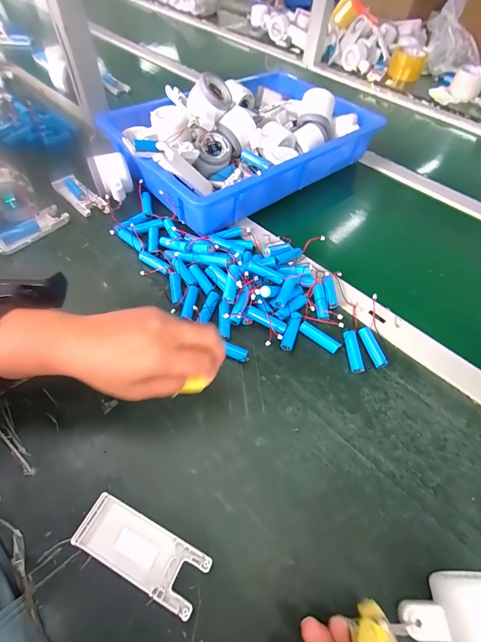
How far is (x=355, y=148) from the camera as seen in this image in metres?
0.543

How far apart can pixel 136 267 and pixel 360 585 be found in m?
0.409

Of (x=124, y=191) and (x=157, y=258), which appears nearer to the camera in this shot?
(x=157, y=258)

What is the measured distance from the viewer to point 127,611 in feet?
0.750

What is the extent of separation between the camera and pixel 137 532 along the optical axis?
254 mm

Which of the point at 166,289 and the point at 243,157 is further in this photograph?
the point at 243,157

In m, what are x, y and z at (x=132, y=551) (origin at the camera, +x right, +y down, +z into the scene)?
(-0.088, 0.186, 0.247)

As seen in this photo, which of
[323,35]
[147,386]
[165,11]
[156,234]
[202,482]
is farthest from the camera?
[165,11]

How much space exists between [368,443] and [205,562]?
184 millimetres

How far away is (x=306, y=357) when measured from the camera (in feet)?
1.192

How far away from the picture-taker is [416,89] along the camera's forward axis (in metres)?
0.930

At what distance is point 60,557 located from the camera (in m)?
0.244

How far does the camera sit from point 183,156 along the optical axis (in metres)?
0.454

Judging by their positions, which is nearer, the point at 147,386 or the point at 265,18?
the point at 147,386

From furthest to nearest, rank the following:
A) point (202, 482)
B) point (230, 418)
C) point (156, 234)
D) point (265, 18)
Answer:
point (265, 18)
point (156, 234)
point (230, 418)
point (202, 482)

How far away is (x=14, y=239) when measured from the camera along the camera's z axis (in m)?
0.429

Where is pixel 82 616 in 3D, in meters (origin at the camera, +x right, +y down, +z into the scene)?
(-0.117, 0.218, 0.226)

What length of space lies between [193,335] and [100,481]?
157 millimetres

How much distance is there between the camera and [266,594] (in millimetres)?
238

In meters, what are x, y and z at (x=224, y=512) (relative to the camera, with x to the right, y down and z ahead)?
(-0.014, 0.168, 0.269)

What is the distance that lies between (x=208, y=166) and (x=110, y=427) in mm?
406

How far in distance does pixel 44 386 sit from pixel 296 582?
11.73 inches

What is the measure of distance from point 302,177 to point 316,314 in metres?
0.254
